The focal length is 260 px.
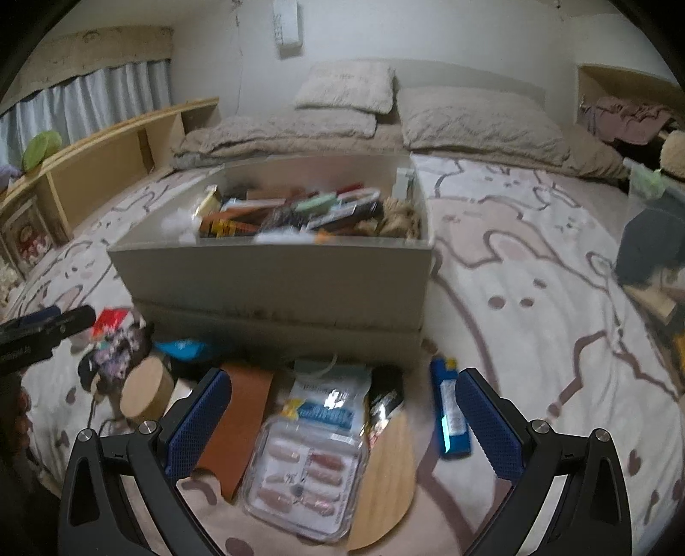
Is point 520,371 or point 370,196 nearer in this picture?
point 520,371

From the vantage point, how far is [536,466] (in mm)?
45

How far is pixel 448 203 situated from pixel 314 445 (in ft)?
1.517

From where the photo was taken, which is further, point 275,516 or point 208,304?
point 208,304

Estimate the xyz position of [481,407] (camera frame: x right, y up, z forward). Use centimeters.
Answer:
(5.0, -4.2, 8.1)

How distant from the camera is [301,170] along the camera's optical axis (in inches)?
14.31

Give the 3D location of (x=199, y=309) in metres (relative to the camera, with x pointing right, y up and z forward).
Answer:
(-0.128, -0.014, 0.207)

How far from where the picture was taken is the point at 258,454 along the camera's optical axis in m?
0.151

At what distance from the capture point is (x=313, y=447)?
0.500 ft

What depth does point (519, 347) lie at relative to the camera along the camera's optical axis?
0.671ft

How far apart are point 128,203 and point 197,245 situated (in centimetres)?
84.1

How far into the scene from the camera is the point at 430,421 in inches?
6.69

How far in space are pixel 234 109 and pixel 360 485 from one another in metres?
1.571

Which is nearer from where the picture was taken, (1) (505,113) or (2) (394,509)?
(2) (394,509)

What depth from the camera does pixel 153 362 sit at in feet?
0.628

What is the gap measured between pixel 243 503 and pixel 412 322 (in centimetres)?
17.1

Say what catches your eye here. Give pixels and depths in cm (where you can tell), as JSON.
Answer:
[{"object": "white wall tag", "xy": [287, 25]}, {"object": "brown leather sleeve", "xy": [238, 423], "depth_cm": 16.0}, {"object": "blue lighter", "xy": [450, 412], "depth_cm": 16.5}]

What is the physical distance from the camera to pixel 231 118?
80.0cm
